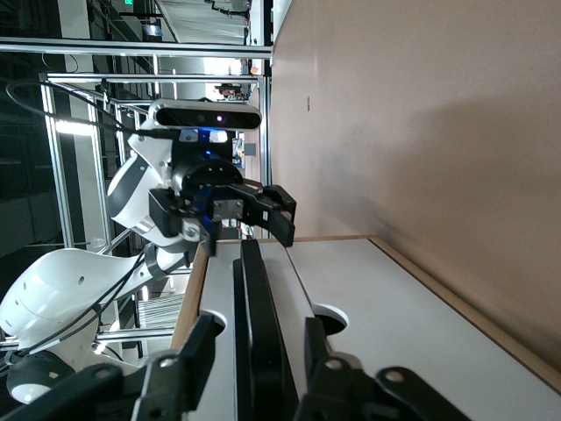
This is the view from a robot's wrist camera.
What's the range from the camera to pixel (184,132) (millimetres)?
331 mm, roughly.

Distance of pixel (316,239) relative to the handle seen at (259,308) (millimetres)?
They're about 214 mm apart.

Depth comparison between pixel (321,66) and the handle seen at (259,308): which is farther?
It would be pixel (321,66).

